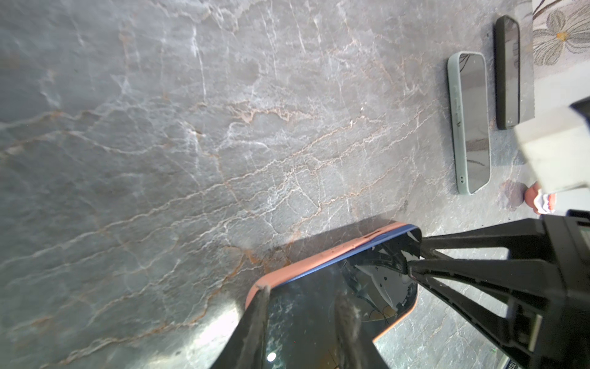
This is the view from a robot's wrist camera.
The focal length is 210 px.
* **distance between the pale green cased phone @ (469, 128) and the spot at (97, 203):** 0.32 m.
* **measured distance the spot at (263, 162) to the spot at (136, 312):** 0.08 m.
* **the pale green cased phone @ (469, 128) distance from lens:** 0.23 m.
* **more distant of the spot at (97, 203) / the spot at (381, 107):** The spot at (381, 107).
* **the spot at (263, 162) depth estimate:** 0.12 m.
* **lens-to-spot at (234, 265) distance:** 0.11 m.
